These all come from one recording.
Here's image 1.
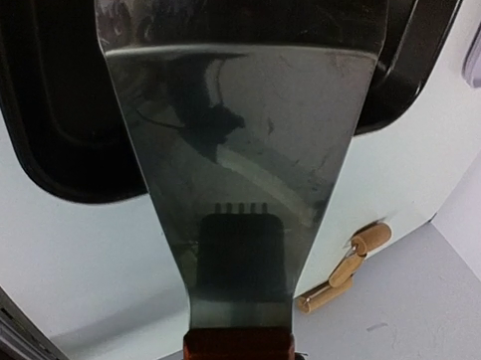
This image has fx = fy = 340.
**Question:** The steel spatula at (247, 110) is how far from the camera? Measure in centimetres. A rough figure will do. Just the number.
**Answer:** 5

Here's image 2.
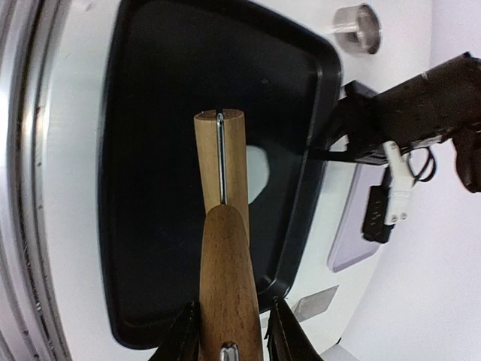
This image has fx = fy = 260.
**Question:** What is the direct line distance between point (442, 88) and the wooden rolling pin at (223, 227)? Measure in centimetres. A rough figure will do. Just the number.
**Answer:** 19

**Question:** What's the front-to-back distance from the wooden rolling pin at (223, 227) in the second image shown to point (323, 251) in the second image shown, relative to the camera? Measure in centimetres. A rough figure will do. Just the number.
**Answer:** 27

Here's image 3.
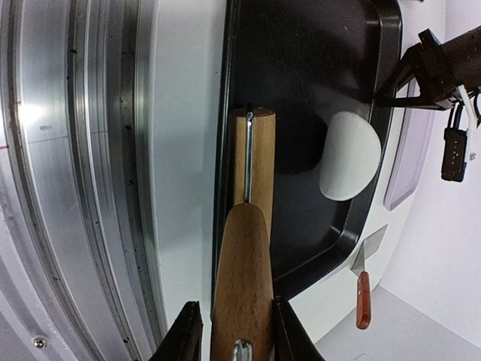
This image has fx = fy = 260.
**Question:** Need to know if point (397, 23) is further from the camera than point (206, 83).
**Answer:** Yep

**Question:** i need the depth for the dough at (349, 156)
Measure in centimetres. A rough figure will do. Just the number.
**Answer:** 18

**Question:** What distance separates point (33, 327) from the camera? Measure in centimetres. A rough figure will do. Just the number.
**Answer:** 11

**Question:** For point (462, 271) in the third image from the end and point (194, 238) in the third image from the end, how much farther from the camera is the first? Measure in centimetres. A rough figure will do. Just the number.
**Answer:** 56

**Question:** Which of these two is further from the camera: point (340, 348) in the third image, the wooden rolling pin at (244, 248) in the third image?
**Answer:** point (340, 348) in the third image

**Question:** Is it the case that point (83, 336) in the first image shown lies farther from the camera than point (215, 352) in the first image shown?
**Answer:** Yep

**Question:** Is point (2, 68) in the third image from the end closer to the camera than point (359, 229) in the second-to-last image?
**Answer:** Yep

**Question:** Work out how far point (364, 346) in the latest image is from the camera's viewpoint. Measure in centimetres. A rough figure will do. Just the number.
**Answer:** 55

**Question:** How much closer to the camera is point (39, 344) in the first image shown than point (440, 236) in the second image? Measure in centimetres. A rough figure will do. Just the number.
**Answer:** 25

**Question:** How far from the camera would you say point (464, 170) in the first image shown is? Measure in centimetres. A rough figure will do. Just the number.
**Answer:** 56

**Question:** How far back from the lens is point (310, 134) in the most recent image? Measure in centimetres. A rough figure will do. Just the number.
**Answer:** 22

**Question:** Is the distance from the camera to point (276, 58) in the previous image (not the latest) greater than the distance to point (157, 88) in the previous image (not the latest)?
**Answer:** Yep

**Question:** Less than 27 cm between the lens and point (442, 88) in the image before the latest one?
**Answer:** Yep

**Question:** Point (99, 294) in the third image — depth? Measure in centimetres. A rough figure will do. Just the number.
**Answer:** 14

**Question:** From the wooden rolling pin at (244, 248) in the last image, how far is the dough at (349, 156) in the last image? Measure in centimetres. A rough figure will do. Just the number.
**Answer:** 12

